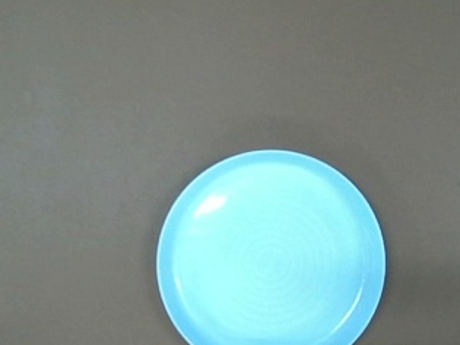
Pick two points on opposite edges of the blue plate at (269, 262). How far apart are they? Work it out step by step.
True size ≈ 18.6 cm
Edge pixels: (156, 263), (386, 263)
Size in the image = 386 − 156 = 230 px
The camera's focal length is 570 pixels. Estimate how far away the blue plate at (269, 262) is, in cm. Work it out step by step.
Depth = focal length × true size / size in the image = 570 × 18.6 / 230 = 46.1 cm
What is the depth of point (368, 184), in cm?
47.3
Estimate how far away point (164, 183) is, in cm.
47.5
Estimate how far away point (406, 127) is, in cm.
46.9
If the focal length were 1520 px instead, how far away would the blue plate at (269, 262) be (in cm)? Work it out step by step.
Depth = focal length × true size / size in the image = 1520 × 18.6 / 230 = 122.9 cm
